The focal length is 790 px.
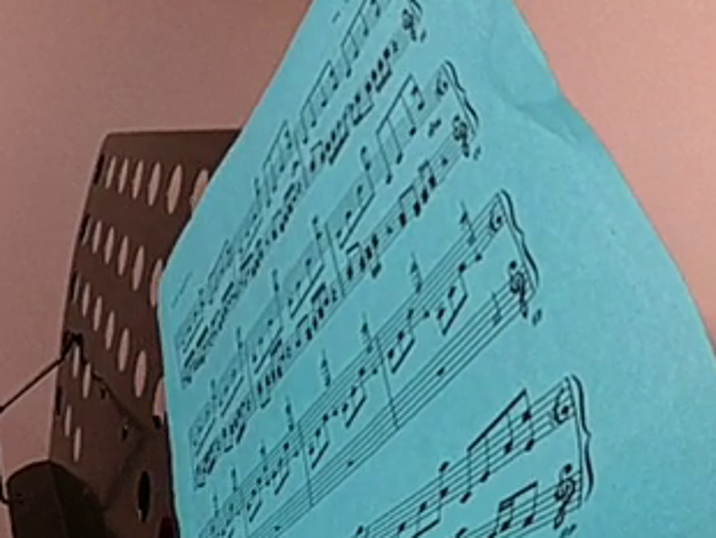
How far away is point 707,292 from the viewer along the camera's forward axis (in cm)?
63.4

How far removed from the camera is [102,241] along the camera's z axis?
45.7 cm

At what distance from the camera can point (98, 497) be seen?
0.385 metres

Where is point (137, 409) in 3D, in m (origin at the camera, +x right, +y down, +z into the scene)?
(-0.099, 0.063, 0.340)

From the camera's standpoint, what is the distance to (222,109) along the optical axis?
95.6 cm

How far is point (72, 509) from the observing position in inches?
16.90

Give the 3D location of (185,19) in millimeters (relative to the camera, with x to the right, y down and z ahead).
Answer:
(-204, -300, 896)

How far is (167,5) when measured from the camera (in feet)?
2.874

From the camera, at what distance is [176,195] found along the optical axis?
0.333m

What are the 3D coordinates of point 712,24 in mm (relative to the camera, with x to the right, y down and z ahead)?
(324, -222, 644)

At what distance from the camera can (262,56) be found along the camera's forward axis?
38.56 inches

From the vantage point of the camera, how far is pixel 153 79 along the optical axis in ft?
2.899
